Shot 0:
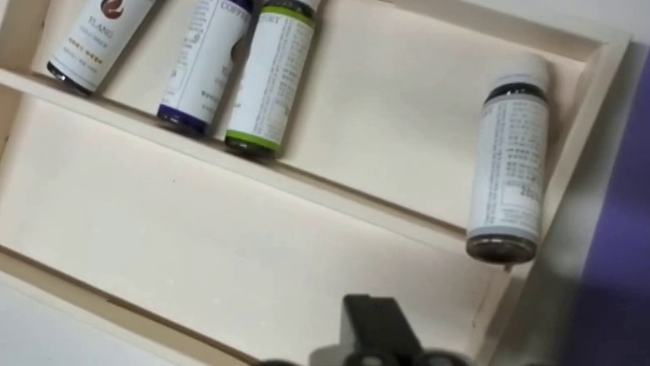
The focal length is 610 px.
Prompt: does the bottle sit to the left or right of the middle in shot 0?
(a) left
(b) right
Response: (b)

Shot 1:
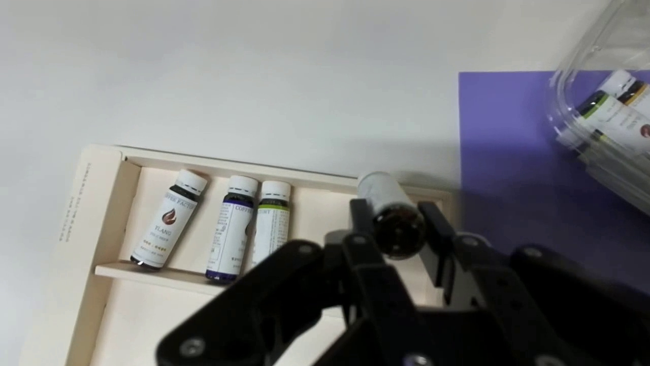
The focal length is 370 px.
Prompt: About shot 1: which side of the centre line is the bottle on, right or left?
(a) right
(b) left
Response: (b)

